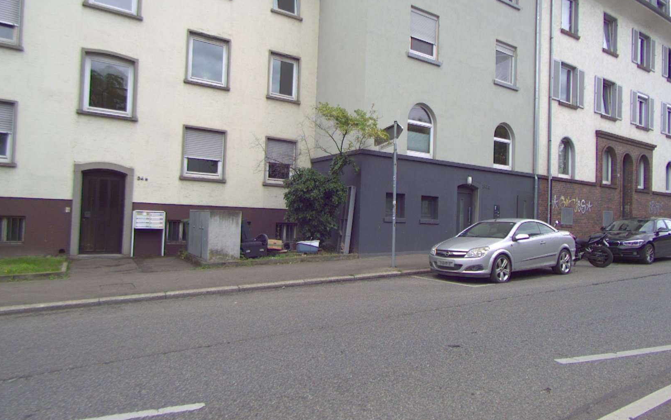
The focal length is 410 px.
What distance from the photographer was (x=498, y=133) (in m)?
18.8

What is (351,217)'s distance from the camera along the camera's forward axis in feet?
41.1

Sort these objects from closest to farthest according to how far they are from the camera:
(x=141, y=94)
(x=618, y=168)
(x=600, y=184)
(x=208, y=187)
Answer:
(x=141, y=94)
(x=208, y=187)
(x=600, y=184)
(x=618, y=168)

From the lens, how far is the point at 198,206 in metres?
11.1

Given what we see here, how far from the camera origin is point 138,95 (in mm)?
11641

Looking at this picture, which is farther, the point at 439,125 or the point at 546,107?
the point at 546,107

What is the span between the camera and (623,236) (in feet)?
42.2

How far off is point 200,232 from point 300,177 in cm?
304

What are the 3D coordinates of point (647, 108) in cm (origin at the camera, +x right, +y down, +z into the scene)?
(1697, -532, 2282)

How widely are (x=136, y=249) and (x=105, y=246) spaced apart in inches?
33.0

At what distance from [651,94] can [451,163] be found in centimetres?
1658

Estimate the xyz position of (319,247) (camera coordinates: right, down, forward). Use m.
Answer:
(-0.51, 1.11, 12.44)

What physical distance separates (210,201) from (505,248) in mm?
8662

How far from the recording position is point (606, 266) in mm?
11500

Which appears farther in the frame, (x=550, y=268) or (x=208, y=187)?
(x=208, y=187)

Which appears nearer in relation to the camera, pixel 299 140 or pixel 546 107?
pixel 299 140

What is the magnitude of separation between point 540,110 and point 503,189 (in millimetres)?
4095

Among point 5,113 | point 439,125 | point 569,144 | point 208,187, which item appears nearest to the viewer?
point 5,113

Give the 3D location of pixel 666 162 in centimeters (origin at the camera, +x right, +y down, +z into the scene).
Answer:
(1937, -270, 2468)

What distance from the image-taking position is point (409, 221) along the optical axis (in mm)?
13395

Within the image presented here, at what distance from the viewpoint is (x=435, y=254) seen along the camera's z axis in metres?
9.70

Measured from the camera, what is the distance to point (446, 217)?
14.4 metres

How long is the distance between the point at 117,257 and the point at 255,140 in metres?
5.56
